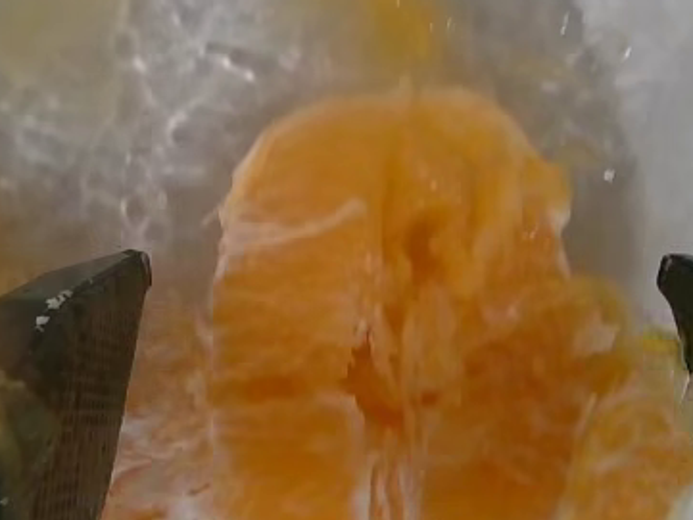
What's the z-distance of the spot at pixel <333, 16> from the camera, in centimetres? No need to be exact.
10 centimetres.

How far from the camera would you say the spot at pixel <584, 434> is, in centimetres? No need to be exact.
9 centimetres.

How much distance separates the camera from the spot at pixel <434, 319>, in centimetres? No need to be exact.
9 centimetres.

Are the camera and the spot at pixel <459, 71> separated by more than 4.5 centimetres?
Yes.

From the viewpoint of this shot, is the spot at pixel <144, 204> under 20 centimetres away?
Yes.

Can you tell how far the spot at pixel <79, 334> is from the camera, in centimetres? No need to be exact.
8 centimetres.

